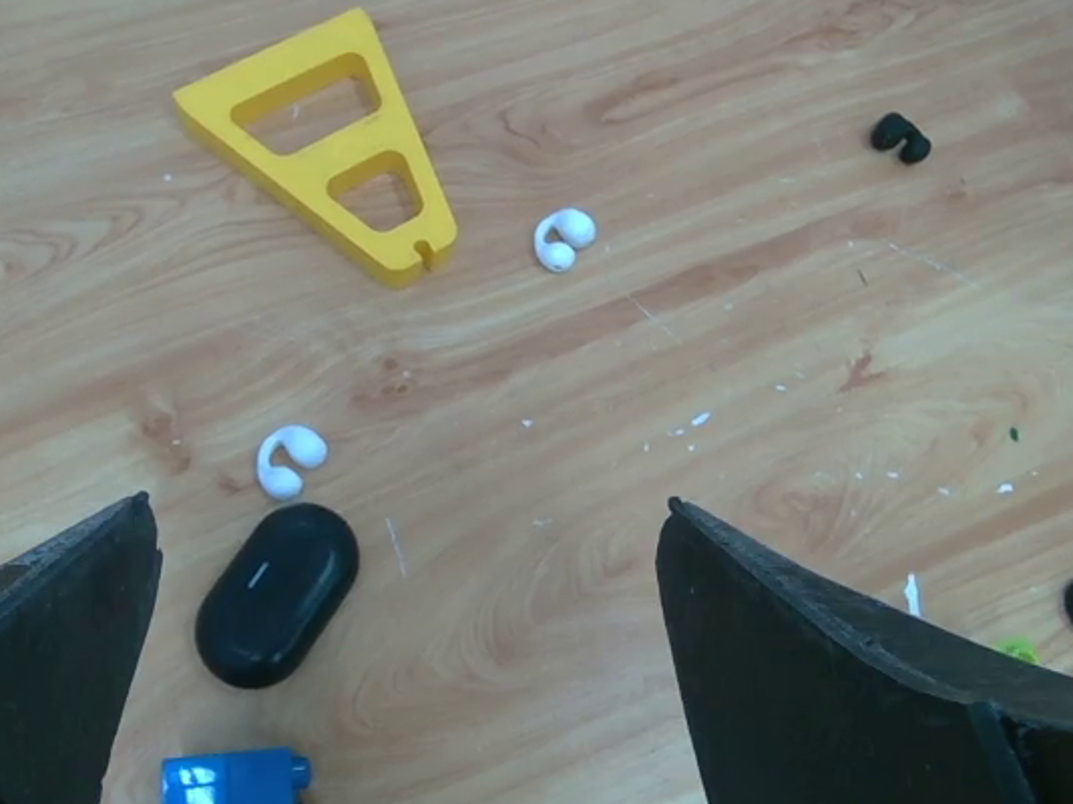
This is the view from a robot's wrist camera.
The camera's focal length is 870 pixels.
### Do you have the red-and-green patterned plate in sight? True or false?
false

### Any idea how wide the black oval case is?
3.8 cm

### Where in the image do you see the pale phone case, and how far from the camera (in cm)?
I'd need a view that shows the pale phone case, and this one doesn't.

